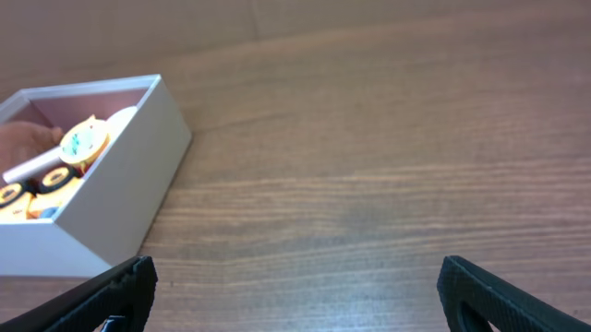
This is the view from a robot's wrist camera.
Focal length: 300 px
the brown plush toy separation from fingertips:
0.364 meters
